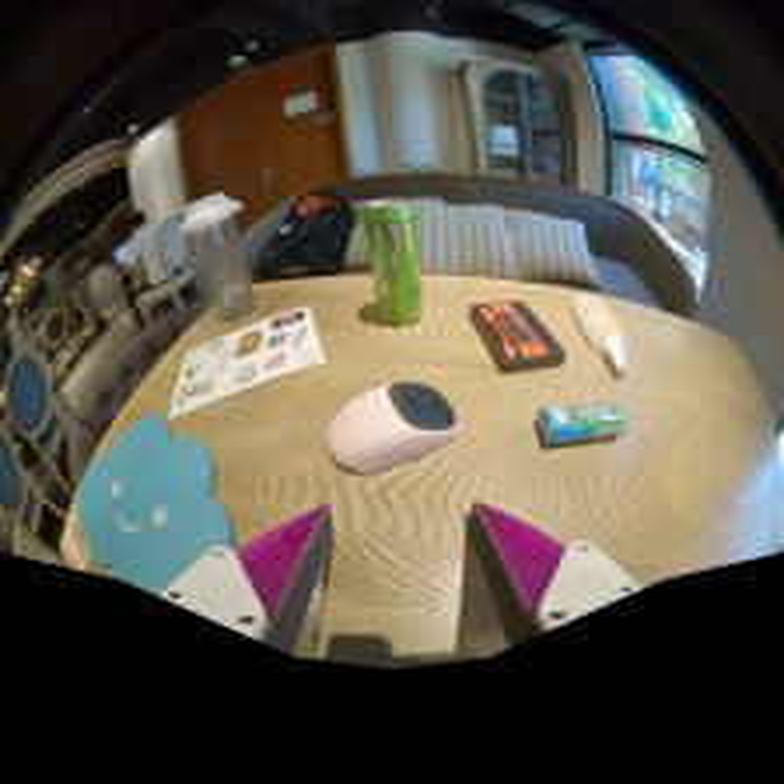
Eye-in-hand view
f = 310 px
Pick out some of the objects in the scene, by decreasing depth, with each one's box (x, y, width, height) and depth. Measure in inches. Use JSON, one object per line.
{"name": "blue chair", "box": [136, 214, 70, 108], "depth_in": 68.7}
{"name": "striped pillow", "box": [343, 200, 98, 70], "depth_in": 43.6}
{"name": "black backpack", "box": [259, 192, 98, 88], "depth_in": 43.2}
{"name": "striped pillow", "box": [420, 203, 102, 77], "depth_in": 38.2}
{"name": "gray sofa", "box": [242, 175, 454, 143], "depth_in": 35.4}
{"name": "striped pillow", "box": [504, 210, 98, 77], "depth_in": 34.8}
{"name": "white sticker sheet", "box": [168, 308, 158, 112], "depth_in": 14.7}
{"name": "clear plastic cup", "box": [182, 192, 74, 130], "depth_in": 13.0}
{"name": "green beverage can", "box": [364, 200, 60, 126], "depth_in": 11.1}
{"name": "pink computer mouse", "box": [329, 382, 129, 90], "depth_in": 8.9}
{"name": "green gum pack", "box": [536, 402, 90, 42], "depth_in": 8.6}

